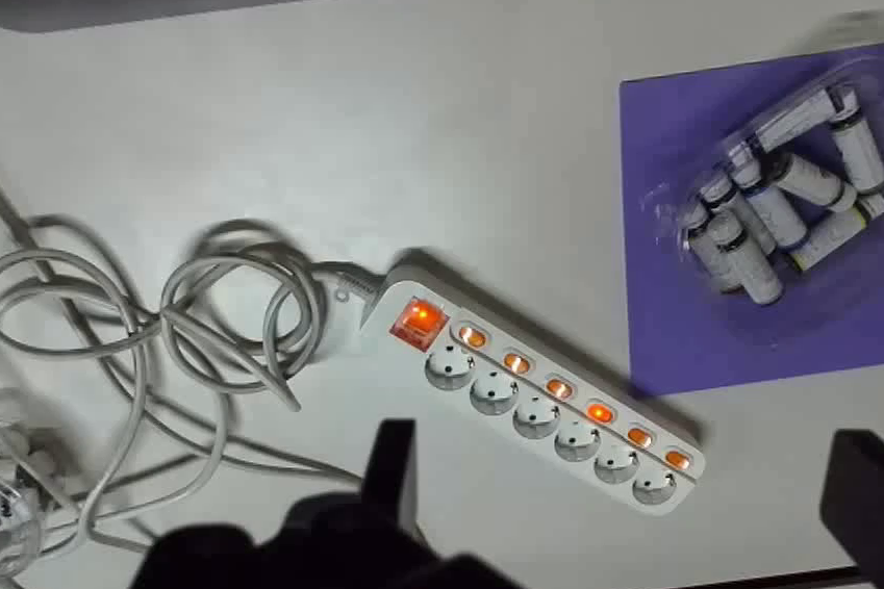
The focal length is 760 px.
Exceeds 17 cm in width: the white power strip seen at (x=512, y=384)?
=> no
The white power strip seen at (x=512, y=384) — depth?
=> The camera is 613 mm from the white power strip seen at (x=512, y=384).
